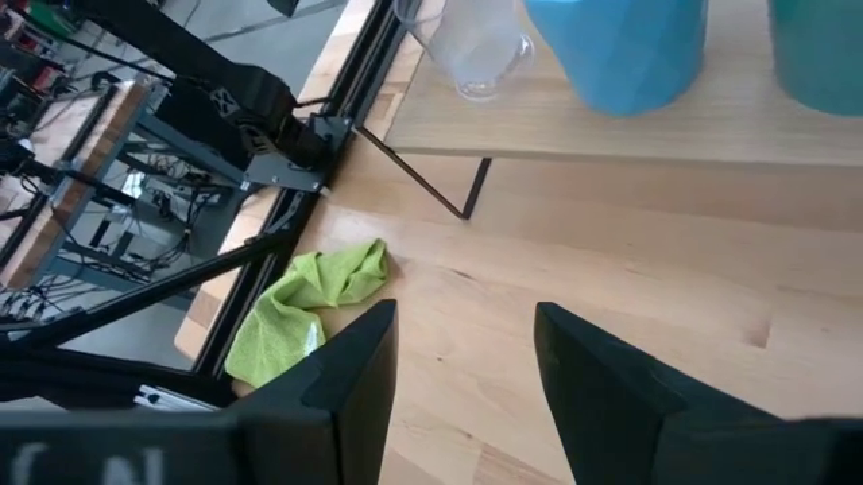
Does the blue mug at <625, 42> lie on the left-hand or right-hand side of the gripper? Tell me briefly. Right.
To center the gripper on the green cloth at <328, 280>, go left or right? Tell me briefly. From what I can see, left.
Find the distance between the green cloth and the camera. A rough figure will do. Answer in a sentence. It's about 52 cm away.
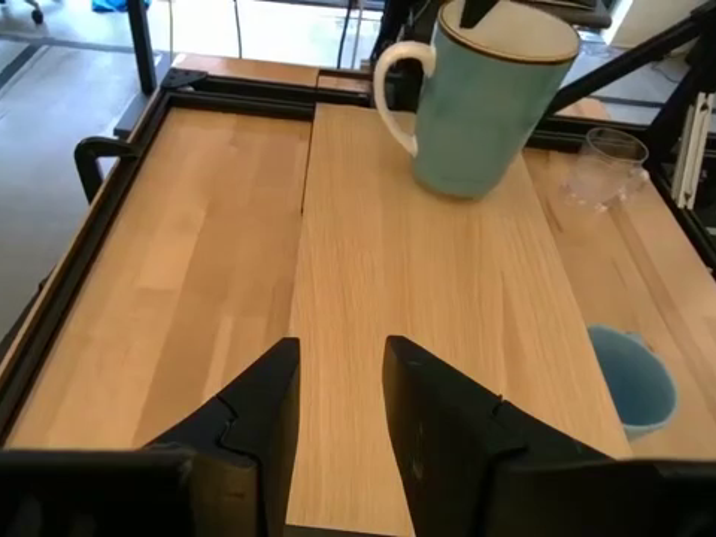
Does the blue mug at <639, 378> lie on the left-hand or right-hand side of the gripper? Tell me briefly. Right.
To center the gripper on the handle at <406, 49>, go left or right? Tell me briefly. From what I can see, right.
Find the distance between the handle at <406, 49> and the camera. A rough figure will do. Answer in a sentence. It's about 34 cm away.
